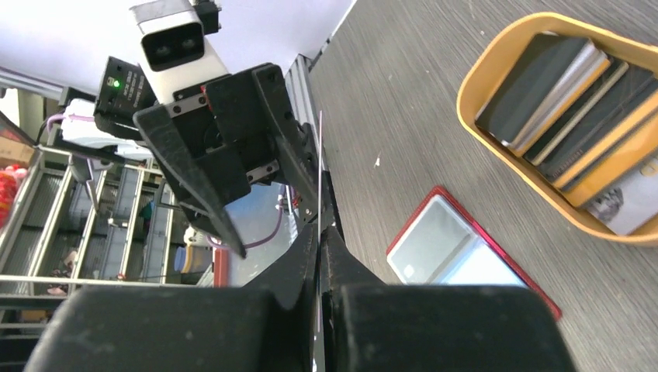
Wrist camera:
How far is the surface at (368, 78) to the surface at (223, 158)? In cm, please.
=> 31.3 cm
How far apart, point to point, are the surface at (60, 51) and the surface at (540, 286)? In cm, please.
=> 88.4 cm
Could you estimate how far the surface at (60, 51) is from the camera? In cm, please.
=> 66.8 cm
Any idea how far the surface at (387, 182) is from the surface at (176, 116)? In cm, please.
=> 26.1 cm
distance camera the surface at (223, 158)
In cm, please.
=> 27.4 cm
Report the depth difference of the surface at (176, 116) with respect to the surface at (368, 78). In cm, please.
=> -25.6 cm
